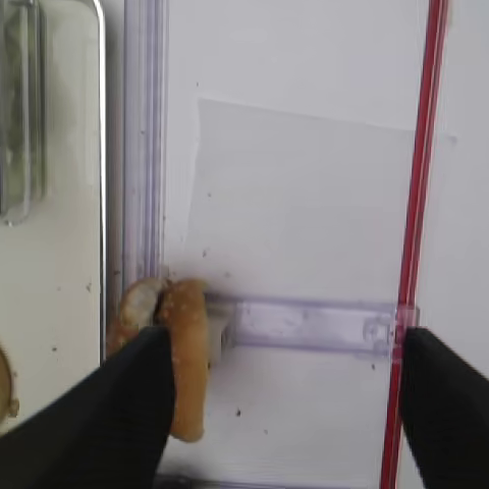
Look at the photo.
> The bun halves seen at (184, 347), left of the hand or right of it?
left
> Distance of the bun halves seen at (184, 347) from the lens, in inches? Just the number.
9.4
